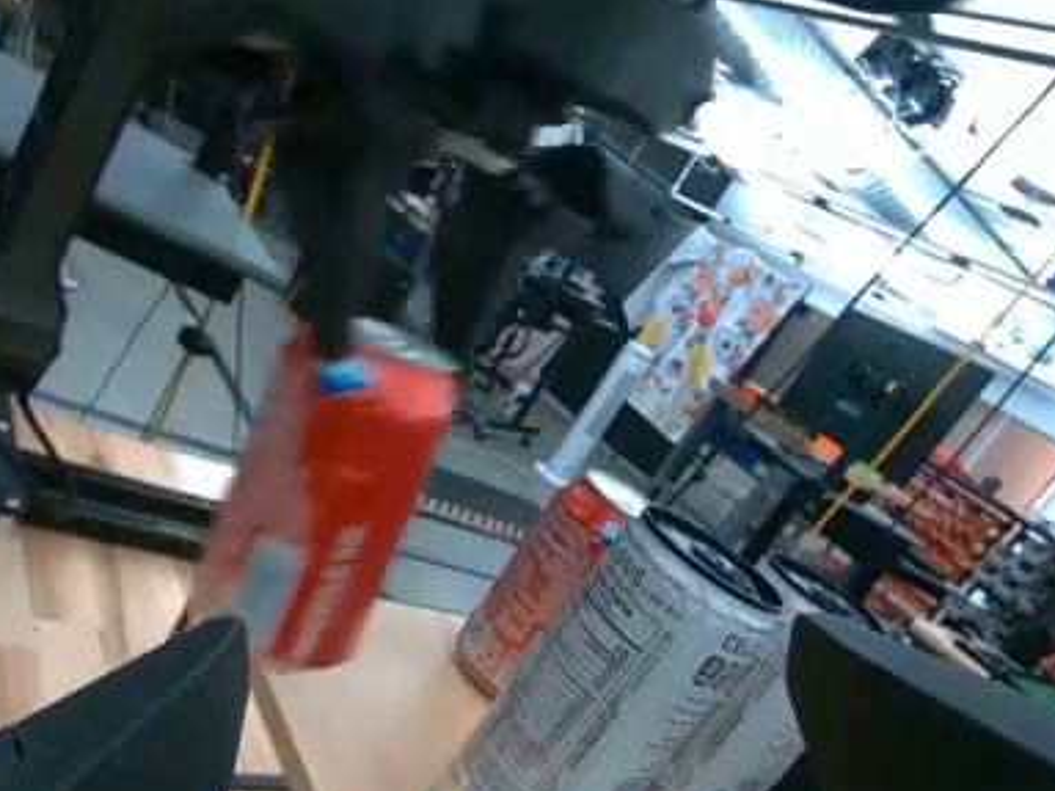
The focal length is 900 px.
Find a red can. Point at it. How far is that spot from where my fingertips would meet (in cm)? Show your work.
Where the fingertips would meet: pixel (529, 644), depth ≈ 10.9 cm
Red can: pixel (337, 456), depth ≈ 29.6 cm
Forward = object depth - fingertip depth = 29.6 - 10.9 = 18.7 cm
Right of the fingertips ≈ -4.5 cm
Down from the fingertips ≈ -3.0 cm
Straight-line distance = √(forward² + right² + down²) = √(18.7² + (-4.5)² + (-3.0)²) = 19.5 cm
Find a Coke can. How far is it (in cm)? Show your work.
Pixel: (596, 505)
Edges: (466, 669), (618, 479)
Size in pixels = √((618 - 466)² + (669 - 479)²) = 243 px
Real size ≈ 12.8 cm
Depth = focal length × real size / size in pixels = 900 × 12.8 / 243 = 47.4 cm
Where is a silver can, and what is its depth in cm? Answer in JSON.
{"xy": [736, 753], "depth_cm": 33.6}
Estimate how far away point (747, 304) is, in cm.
529.5
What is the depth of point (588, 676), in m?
0.283
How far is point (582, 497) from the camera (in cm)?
45.5
